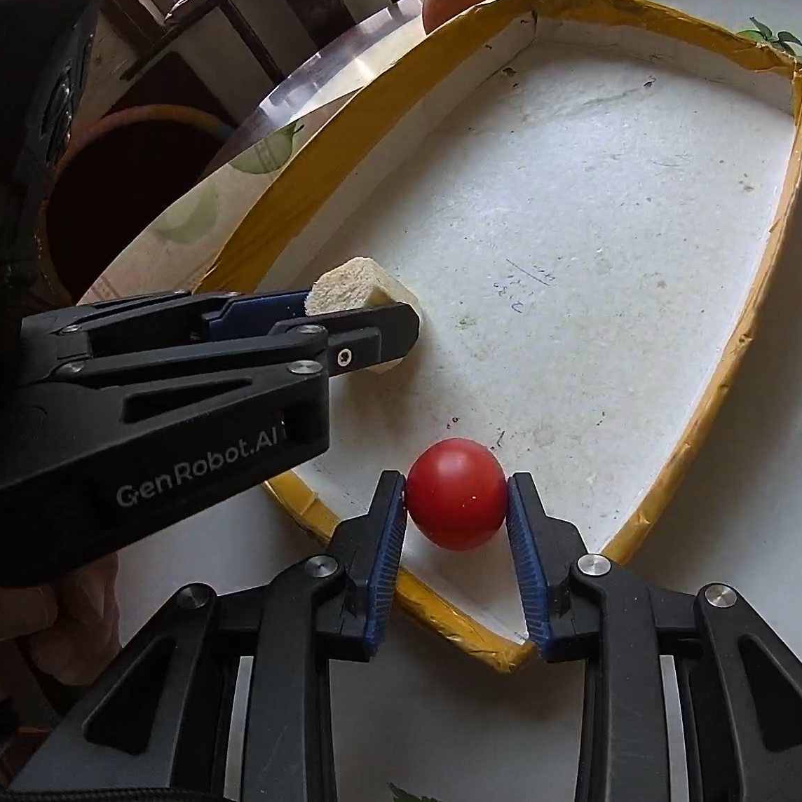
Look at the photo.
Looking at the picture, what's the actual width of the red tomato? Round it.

Approx. 3 cm

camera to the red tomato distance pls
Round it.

Approx. 11 cm

